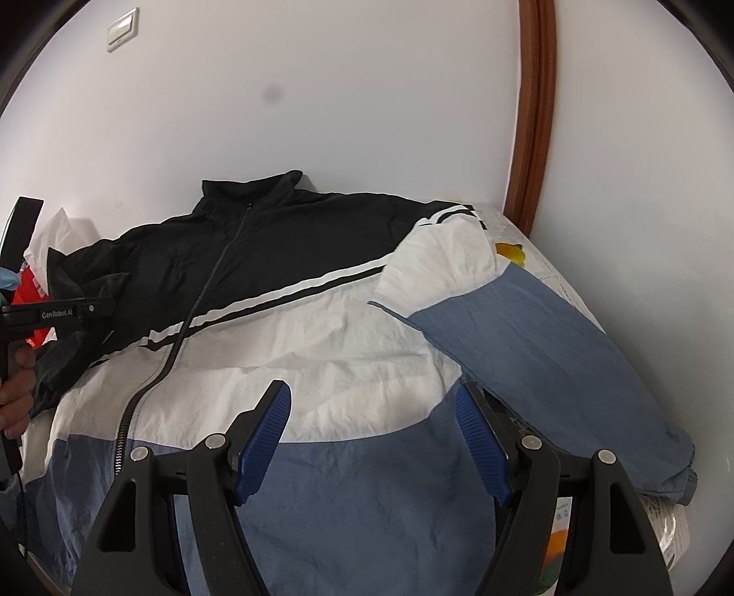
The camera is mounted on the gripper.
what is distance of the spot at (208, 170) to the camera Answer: around 18.0 inches
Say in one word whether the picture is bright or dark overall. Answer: Bright
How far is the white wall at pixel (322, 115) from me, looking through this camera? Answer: around 17.1 inches
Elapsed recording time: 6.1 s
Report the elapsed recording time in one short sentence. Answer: The elapsed recording time is 6.1 s.
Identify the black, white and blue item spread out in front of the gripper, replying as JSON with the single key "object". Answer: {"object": "jacket"}
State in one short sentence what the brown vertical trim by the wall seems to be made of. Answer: It seems to be made of wood.
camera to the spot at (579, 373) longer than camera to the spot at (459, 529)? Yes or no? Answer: yes
